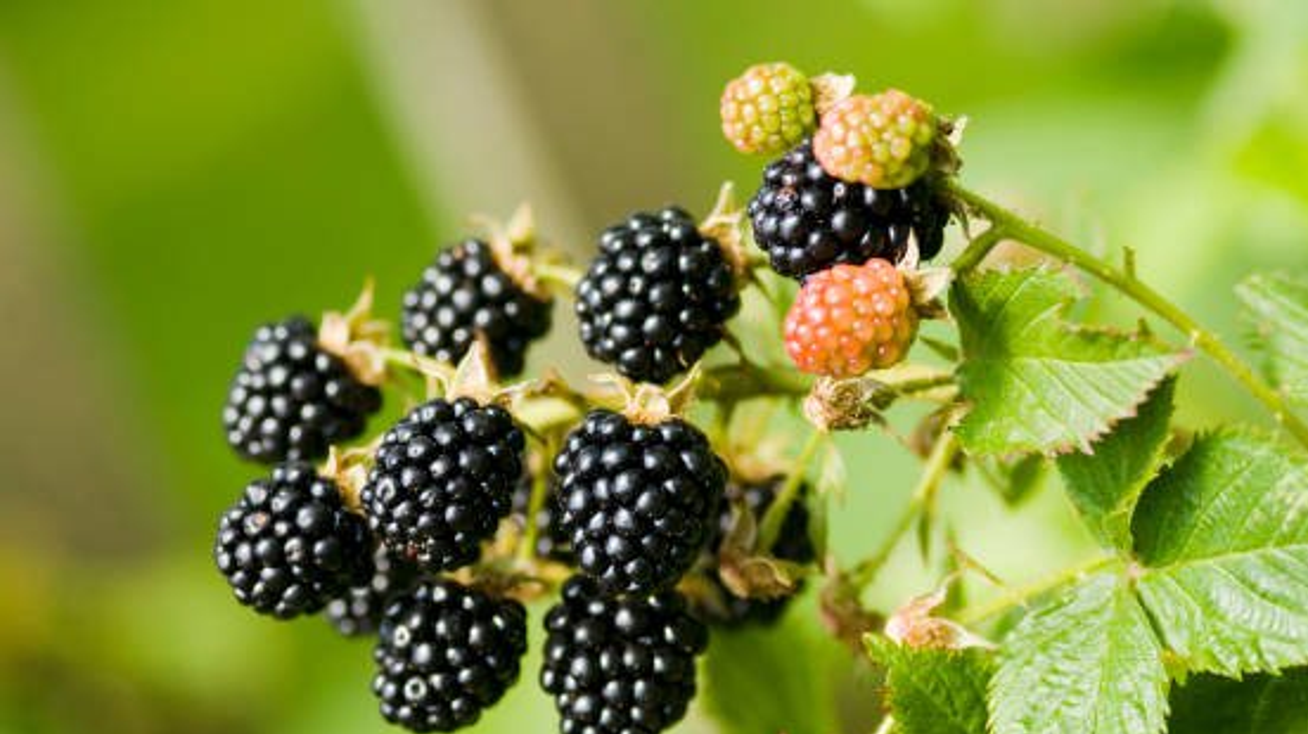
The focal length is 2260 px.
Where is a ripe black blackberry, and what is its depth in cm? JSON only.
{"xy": [837, 219], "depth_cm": 26.0}
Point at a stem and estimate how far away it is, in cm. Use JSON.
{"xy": [1159, 308], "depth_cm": 26.6}
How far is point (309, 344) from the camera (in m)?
0.300
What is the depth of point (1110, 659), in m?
0.263
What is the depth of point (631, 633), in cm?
27.9
